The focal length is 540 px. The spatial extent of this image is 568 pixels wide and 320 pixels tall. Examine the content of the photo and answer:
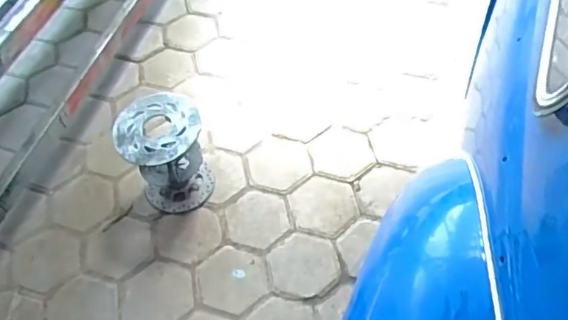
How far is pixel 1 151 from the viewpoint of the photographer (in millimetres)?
1710

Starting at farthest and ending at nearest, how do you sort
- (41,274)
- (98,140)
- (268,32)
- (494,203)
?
(268,32), (98,140), (41,274), (494,203)

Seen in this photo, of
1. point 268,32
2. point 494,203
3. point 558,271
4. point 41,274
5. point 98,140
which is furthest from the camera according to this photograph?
point 268,32

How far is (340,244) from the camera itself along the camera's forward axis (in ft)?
5.033

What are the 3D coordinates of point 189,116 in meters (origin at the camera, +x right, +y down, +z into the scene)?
(-0.253, -0.116, 1.435)

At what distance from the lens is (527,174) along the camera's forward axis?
61.3 centimetres

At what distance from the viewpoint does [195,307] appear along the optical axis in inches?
56.66

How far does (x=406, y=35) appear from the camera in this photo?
2.004 meters

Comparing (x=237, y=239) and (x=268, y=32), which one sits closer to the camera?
(x=237, y=239)

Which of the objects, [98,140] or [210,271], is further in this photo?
[98,140]

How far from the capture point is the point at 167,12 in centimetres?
202.2

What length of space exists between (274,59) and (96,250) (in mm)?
880

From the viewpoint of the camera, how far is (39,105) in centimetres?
173.3

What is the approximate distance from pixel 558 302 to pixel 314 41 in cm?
153.9

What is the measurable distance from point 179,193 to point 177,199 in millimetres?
20

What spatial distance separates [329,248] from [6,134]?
1081mm

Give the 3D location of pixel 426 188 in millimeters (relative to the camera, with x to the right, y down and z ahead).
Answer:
(209, 42, 795)

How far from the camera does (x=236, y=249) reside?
152.9 cm

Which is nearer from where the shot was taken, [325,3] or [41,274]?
[41,274]

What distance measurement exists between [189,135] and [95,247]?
17.45 inches

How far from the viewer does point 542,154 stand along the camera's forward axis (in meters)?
0.605

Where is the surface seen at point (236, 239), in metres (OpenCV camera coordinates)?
(-0.137, 0.229, 1.551)

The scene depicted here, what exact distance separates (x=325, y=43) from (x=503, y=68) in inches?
48.95
